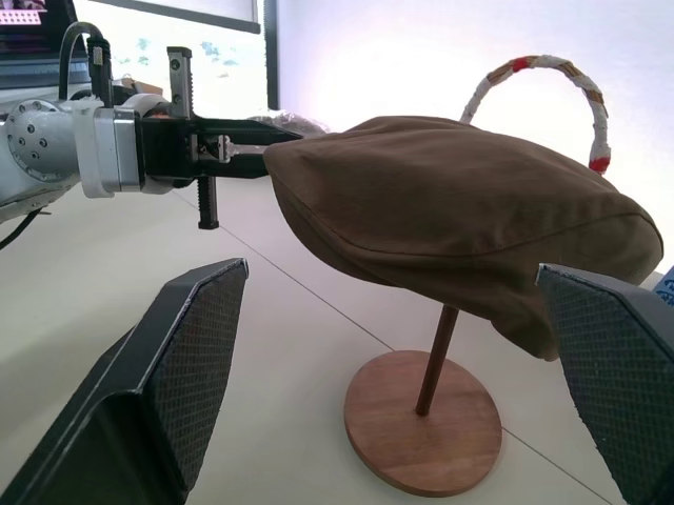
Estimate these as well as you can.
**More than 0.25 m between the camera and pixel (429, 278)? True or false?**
False.

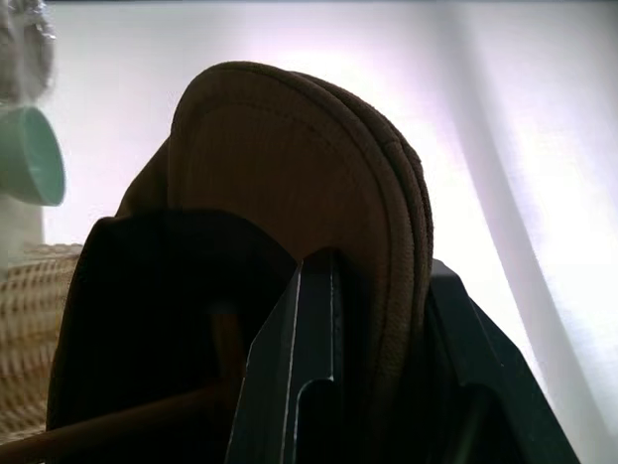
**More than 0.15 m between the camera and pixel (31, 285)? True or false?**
True.

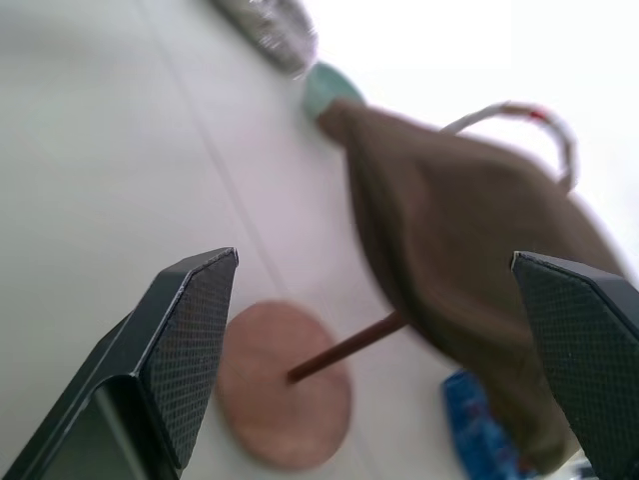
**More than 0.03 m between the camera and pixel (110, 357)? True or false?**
True.

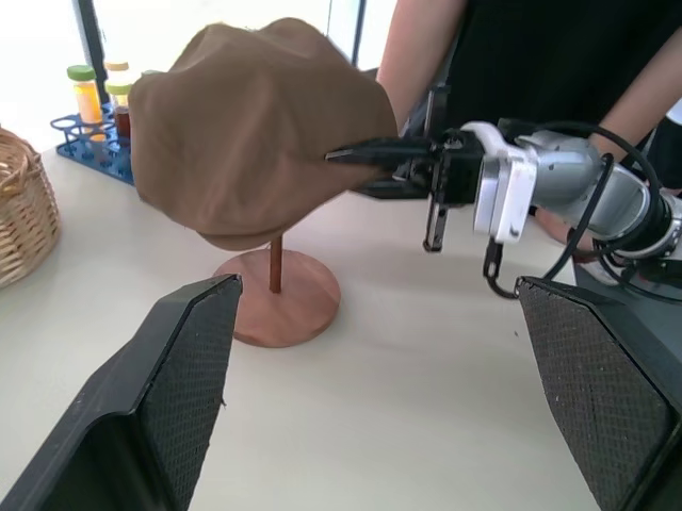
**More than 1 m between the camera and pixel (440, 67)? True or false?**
False.

